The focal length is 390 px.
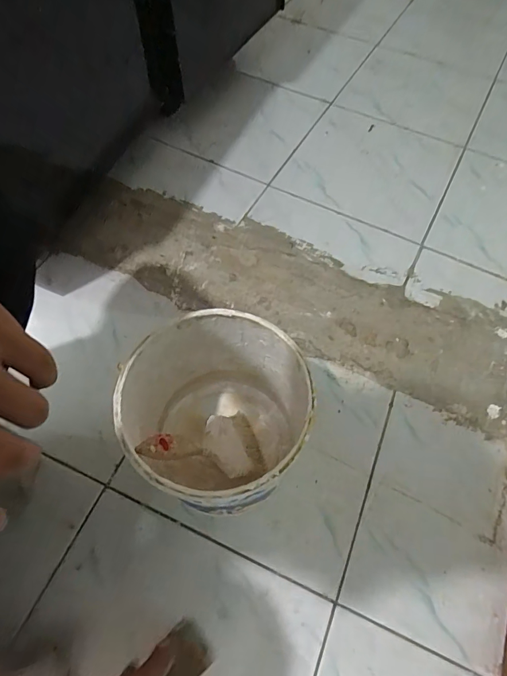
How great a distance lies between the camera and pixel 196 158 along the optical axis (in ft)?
2.55

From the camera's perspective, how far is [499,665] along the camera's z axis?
16.10 inches

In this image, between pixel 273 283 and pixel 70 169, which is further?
pixel 70 169

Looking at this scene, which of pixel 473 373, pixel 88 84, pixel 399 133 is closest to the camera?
pixel 473 373

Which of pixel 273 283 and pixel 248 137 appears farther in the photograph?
pixel 248 137

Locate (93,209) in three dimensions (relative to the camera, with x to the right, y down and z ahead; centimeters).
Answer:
(-29.8, -23.9, 72.2)

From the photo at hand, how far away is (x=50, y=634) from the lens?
394mm

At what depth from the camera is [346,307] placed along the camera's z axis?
608 millimetres

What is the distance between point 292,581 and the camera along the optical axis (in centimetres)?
43.6

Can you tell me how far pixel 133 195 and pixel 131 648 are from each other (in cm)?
68.1

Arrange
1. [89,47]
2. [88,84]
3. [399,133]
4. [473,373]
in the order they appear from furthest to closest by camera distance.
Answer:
[399,133] > [88,84] > [89,47] > [473,373]

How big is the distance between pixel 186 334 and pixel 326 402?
234 millimetres

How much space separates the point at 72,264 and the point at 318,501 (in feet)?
1.76

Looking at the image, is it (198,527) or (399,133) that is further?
(399,133)

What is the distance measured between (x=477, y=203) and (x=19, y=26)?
2.805 ft

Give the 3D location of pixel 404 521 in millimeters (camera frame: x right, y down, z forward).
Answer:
(182, 222, 470)

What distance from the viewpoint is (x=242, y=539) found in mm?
456

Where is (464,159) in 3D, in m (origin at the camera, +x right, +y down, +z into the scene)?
(0.432, -0.365, 0.796)

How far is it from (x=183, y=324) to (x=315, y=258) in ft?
1.10

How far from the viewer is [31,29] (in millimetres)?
657

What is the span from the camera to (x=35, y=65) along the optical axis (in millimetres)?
708

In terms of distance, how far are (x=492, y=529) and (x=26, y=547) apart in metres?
0.55

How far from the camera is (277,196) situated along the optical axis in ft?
2.41
